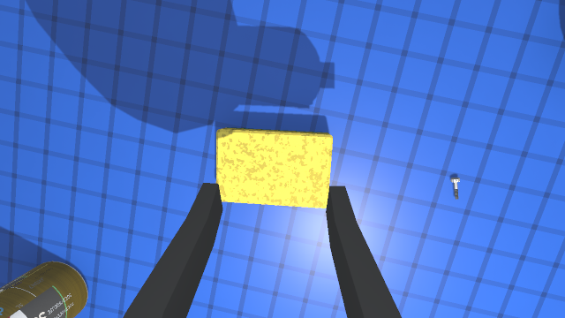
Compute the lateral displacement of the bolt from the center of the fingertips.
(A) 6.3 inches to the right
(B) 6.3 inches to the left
A
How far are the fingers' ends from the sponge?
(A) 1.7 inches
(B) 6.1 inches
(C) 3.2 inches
C
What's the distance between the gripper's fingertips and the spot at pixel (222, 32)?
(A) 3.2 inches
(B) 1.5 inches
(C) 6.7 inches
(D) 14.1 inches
C
